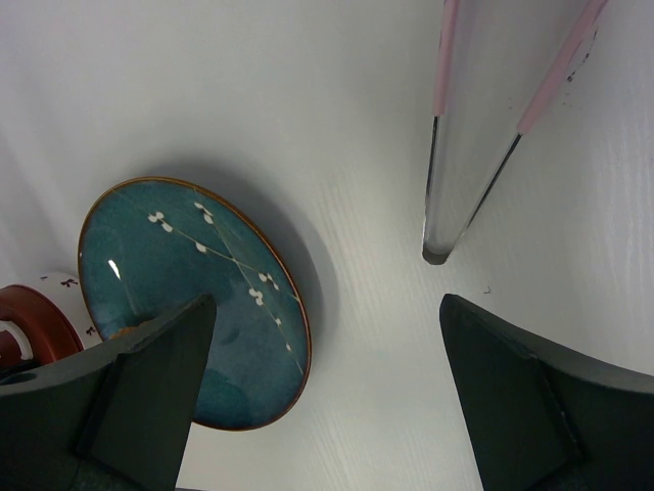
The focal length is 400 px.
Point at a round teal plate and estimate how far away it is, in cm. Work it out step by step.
Location: (161, 240)
Endpoints: (94, 204), (301, 391)
Size in the image = √((301 - 94)² + (391 - 204)²) = 279 px
Actual size ≈ 20.7 cm
Depth = focal length × actual size / size in the image = 400 × 20.7 / 279 = 29.7 cm
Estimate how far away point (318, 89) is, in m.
0.23
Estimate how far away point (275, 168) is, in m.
0.26
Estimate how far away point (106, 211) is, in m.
0.30
